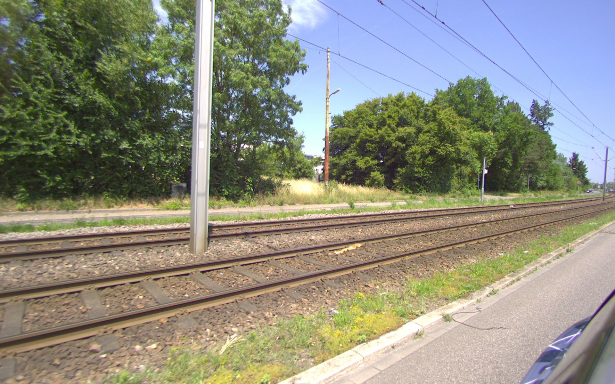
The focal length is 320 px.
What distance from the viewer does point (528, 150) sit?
4950cm

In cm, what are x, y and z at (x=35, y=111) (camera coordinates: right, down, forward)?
(-1046, -287, 1242)

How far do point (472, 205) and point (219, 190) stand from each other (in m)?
15.5

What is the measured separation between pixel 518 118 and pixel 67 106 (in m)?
55.1

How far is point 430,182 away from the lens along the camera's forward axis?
34.5 m

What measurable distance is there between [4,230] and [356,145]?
110 feet

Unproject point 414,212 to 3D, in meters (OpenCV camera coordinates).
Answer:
(5.47, 1.14, 15.57)

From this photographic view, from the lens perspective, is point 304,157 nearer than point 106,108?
No

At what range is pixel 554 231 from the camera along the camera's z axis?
10.6 meters

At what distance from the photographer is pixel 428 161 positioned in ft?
111

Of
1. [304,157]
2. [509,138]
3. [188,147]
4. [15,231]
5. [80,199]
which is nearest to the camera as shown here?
[15,231]

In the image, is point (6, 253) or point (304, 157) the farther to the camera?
point (304, 157)

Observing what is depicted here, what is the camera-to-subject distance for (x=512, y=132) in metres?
49.1

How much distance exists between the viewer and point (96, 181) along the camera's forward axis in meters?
14.4

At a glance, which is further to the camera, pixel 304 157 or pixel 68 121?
pixel 304 157

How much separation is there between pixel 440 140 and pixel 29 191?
32.7 metres

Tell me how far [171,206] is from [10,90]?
726 centimetres

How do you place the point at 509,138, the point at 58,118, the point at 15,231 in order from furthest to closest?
the point at 509,138
the point at 58,118
the point at 15,231

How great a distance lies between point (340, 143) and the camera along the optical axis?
41.1 meters

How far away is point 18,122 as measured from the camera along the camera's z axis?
12.0 m

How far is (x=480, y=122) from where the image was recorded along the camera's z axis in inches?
1921

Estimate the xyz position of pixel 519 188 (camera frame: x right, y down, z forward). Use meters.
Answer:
(37.61, 0.00, 55.26)

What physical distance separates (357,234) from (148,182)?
477 inches
